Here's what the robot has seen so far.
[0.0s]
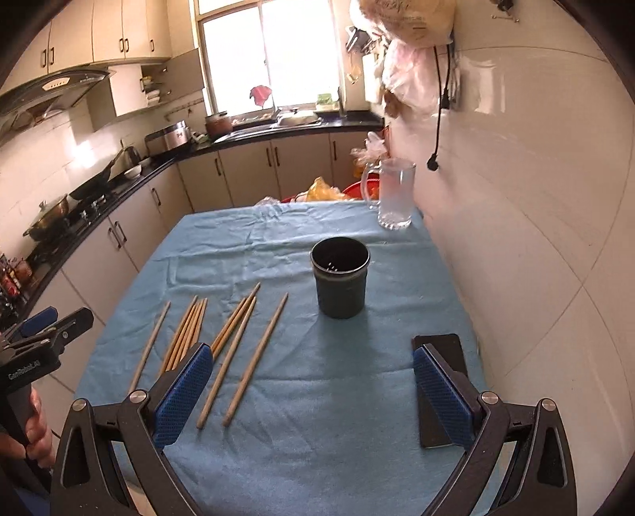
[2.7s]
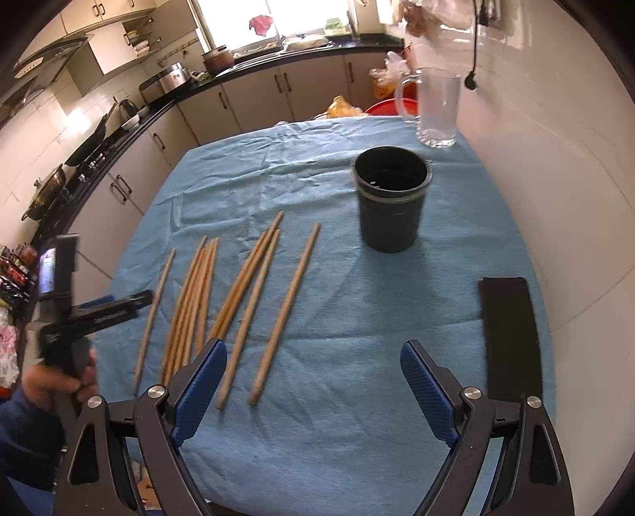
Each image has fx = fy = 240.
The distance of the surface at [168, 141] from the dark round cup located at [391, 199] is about 1.517m.
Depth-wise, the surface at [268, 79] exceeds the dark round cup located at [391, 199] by 0.836m.
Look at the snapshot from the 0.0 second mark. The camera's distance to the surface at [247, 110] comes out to 1.681m.
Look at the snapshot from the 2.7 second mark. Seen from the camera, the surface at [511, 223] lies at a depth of 0.263m.
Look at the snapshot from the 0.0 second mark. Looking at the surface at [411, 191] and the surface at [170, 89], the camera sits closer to the surface at [411, 191].
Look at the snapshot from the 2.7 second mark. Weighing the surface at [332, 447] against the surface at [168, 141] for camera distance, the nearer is the surface at [332, 447].
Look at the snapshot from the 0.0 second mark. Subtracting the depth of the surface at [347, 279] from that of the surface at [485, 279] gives 0.133m.
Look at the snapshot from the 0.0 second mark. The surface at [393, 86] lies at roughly 0.519m from the camera.
